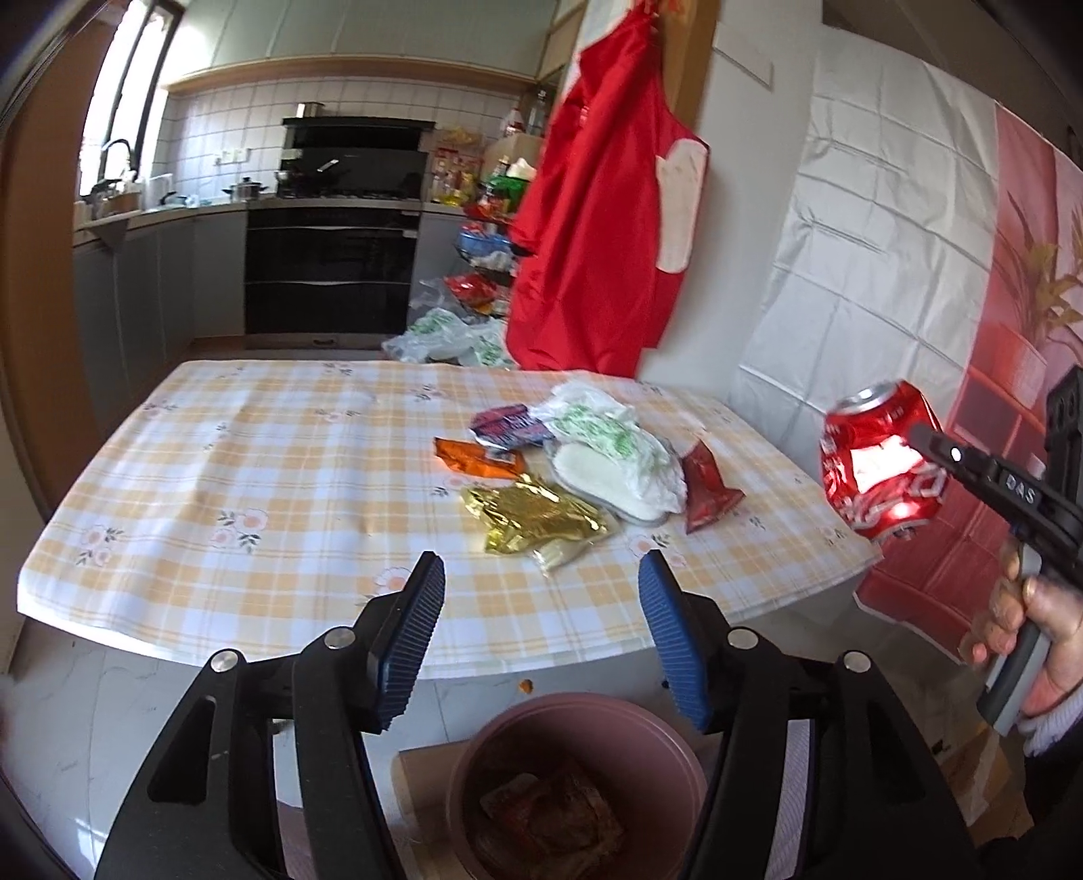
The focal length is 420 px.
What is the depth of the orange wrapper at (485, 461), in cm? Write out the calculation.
Actual span ≈ 11.3 cm
Opposite edges: (435, 451), (524, 469)
Span in pixels = √((524 − 435)² + (469 − 451)²) = 91 px
Depth = focal length × actual span / span in pixels = 420 × 11.3 / 91 = 52.2 cm
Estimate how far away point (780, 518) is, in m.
0.55
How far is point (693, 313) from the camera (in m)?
0.86
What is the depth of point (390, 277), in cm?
185.1
